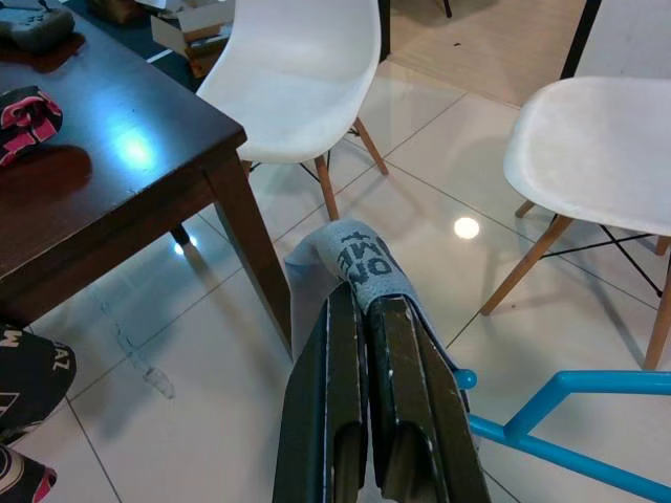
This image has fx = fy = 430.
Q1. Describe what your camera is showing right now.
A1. My dark gripper is holding a grey cloth item with dark lettering above a shiny tiled floor, with a dark wooden table on the left, white chairs ahead and to the right, and a blue tubular frame at the lower right.

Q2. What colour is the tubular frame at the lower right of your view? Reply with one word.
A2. Blue

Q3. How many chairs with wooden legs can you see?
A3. Two chairs

Q4. The spot at [17, 252] vs the spot at [380, 362]: is the first one farther from the camera? Return JSON.
A4. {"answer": true}

Q5. So how far away from us is the grey cloth at [356, 262] in this picture? (Unit: cm) A rough figure will do. Return JSON.
A5. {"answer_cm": 10}

